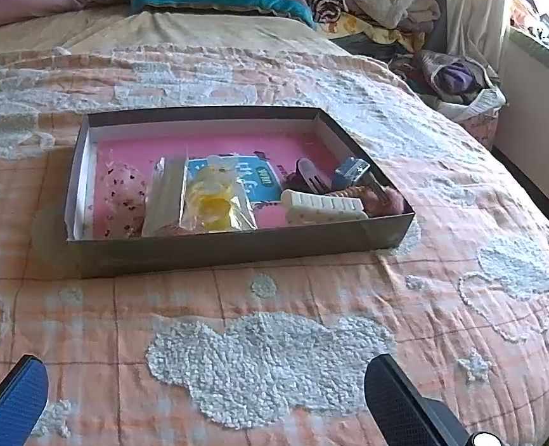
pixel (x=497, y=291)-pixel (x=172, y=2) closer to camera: pixel (x=497, y=291)
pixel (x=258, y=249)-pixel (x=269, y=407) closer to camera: pixel (x=269, y=407)
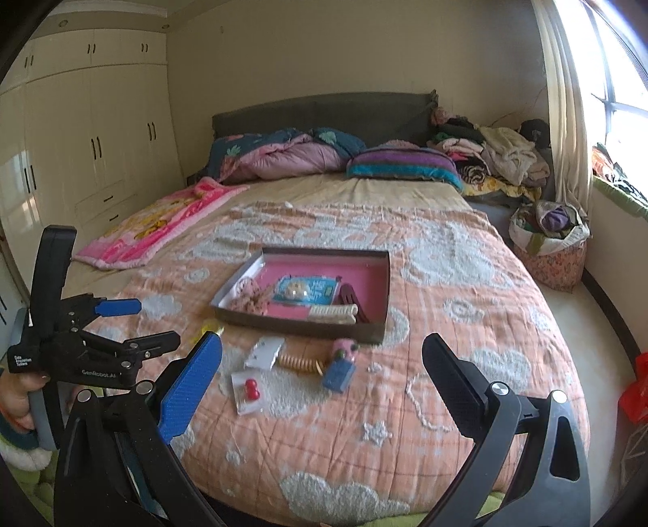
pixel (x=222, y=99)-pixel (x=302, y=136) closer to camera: pixel (x=302, y=136)
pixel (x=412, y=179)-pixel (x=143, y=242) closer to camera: pixel (x=143, y=242)
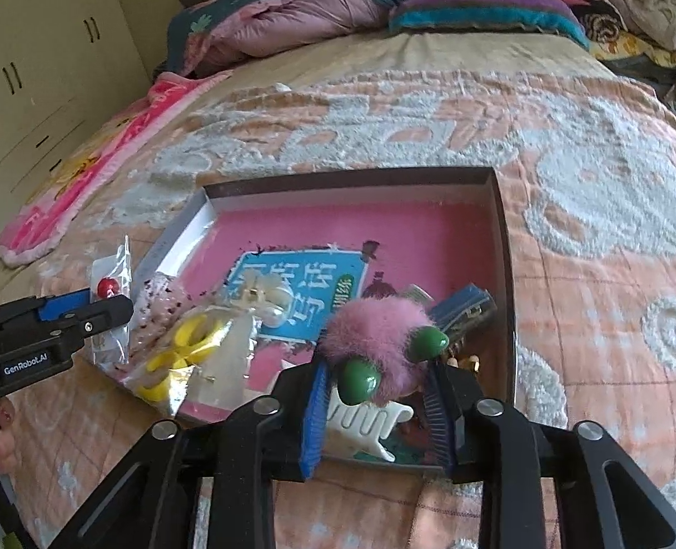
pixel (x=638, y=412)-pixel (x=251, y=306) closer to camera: pixel (x=638, y=412)
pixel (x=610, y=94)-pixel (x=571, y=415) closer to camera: pixel (x=571, y=415)
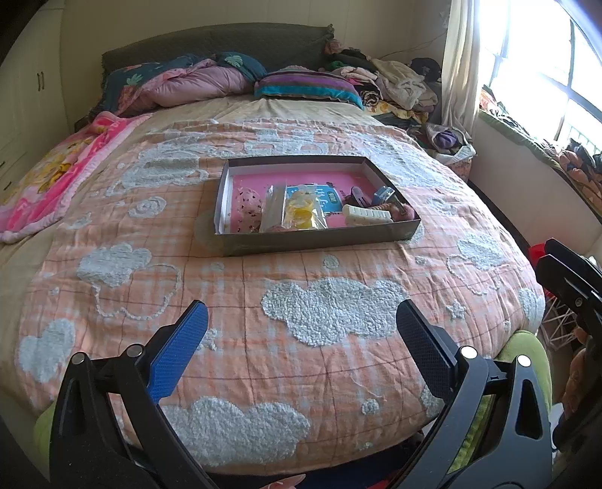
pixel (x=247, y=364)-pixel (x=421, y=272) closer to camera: pixel (x=247, y=364)
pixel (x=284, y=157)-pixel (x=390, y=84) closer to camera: pixel (x=284, y=157)
